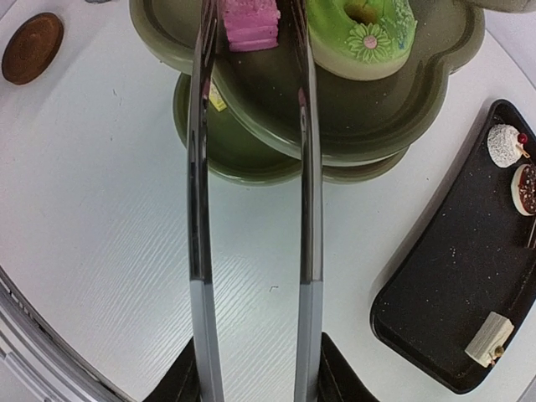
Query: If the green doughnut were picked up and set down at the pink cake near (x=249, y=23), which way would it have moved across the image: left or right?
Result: left
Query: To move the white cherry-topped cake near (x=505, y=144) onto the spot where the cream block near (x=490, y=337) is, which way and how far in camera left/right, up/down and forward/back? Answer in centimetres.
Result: 0.9 centimeters left / 24.1 centimeters down / 0.4 centimeters back
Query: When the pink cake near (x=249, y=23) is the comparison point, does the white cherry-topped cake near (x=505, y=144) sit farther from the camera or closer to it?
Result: farther
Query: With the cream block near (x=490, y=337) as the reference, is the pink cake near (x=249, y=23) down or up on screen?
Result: up
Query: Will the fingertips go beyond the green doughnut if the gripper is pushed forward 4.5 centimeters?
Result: no
